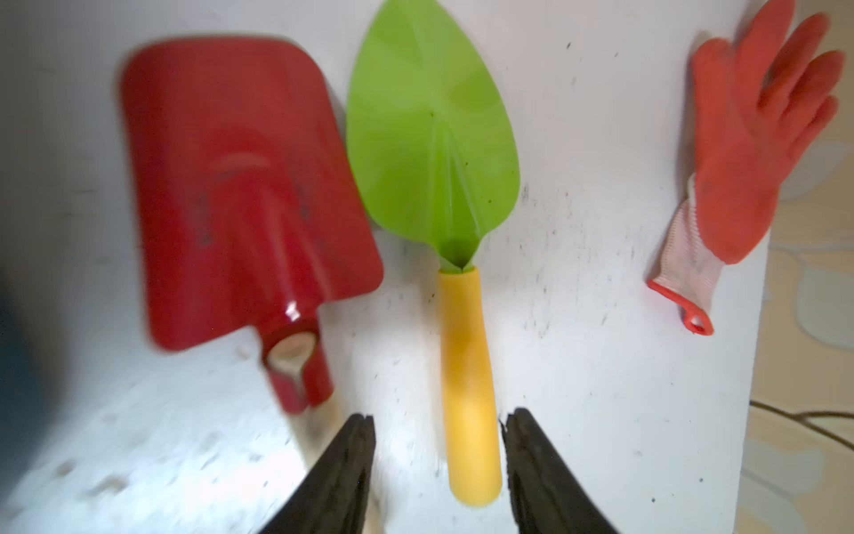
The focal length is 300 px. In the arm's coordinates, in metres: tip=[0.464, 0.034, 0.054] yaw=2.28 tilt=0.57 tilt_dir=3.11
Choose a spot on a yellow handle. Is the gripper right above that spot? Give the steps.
Yellow handle: pixel (467, 370)
Going straight down, the gripper lands at: (394, 372)
Gap right in the picture ≈ 0.024 m
Gap up in the picture ≈ 0.007 m
Picture right, in the arm's axes = (cos(yaw), sin(yaw)) = (cos(2.28), sin(2.28)) = (-0.651, 0.759)
Picture up, in the arm's axes = (-sin(yaw), cos(yaw)) = (-0.759, -0.651)
Move = gap right × picture right + gap up × picture up = 0.024 × (-0.651, 0.759) + 0.007 × (-0.759, -0.651) = (-0.021, 0.014) m
New position = tip + move = (0.464, 0.034) + (-0.021, 0.014) = (0.443, 0.048) m
Distance to move = √((-0.021)² + 0.014²) = 0.025 m
Lined up (within 0.02 m)? 0.025 ≥ 0.02, so no
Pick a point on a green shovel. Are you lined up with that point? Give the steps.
Green shovel: pixel (431, 147)
Going straight down, the gripper lands at: (394, 372)
Gap right in the picture ≈ 0.010 m
Gap up in the picture ≈ 0.092 m
Picture right, in the arm's axes = (cos(yaw), sin(yaw)) = (cos(2.28), sin(2.28)) = (-0.651, 0.759)
Picture up, in the arm's axes = (-sin(yaw), cos(yaw)) = (-0.759, -0.651)
Move = gap right × picture right + gap up × picture up = 0.010 × (-0.651, 0.759) + 0.092 × (-0.759, -0.651) = (-0.076, -0.052) m
New position = tip + move = (0.464, 0.034) + (-0.076, -0.052) = (0.388, -0.018) m
Distance to move = √((-0.076)² + (-0.052)²) = 0.092 m
Lined up (within 0.02 m)? 0.092 ≥ 0.02, so no
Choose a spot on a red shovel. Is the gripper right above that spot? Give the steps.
Red shovel: pixel (259, 245)
Going straight down, the gripper lands at: (394, 372)
Gap right in the picture ≈ -0.051 m
Gap up in the picture ≈ 0.054 m
Picture right, in the arm's axes = (cos(yaw), sin(yaw)) = (cos(2.28), sin(2.28)) = (-0.651, 0.759)
Picture up, in the arm's axes = (-sin(yaw), cos(yaw)) = (-0.759, -0.651)
Move = gap right × picture right + gap up × picture up = -0.051 × (-0.651, 0.759) + 0.054 × (-0.759, -0.651) = (-0.008, -0.074) m
New position = tip + move = (0.464, 0.034) + (-0.008, -0.074) = (0.456, -0.040) m
Distance to move = √((-0.008)² + (-0.074)²) = 0.074 m
Lined up (within 0.02 m)? 0.074 ≥ 0.02, so no
